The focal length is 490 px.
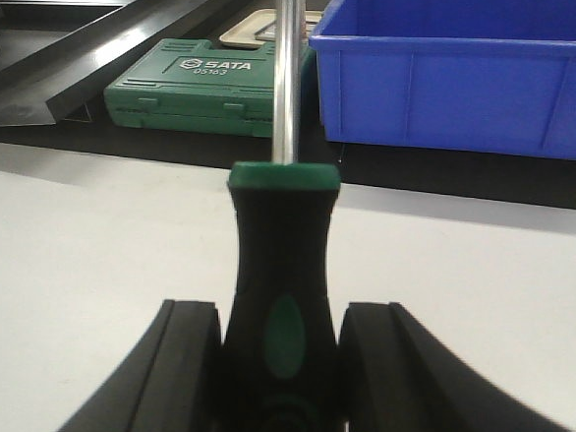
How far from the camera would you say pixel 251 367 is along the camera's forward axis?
0.098 metres

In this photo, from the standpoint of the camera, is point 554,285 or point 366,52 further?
point 366,52

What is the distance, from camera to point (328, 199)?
0.325 feet

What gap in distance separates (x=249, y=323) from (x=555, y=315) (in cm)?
53.7

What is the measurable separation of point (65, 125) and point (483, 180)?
738 millimetres

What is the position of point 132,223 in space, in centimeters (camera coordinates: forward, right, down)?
(71.7, -22.9, 1.2)

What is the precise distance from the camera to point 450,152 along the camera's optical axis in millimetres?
745

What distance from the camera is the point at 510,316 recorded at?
0.541 m

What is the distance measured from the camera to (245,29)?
1.255 metres

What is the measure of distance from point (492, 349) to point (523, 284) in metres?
0.107

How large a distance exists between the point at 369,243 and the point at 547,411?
275 mm

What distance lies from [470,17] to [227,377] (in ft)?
3.156

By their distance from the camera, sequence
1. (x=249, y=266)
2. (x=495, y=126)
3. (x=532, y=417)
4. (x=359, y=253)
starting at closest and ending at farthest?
(x=532, y=417) → (x=249, y=266) → (x=359, y=253) → (x=495, y=126)

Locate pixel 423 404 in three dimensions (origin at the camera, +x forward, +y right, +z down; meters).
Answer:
(0.079, 0.021, 0.030)

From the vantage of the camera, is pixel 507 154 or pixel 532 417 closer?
pixel 532 417

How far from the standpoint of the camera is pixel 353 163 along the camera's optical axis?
76.1 cm

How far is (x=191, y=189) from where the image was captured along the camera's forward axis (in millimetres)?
778

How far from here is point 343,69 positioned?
69.7 centimetres

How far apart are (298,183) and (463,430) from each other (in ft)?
0.164

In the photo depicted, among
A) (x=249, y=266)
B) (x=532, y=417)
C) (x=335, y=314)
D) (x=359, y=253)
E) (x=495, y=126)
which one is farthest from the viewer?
(x=495, y=126)

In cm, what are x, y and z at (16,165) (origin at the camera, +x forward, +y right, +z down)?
(86.8, -48.3, -8.9)

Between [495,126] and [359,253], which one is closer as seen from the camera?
[359,253]

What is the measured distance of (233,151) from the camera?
2.692ft
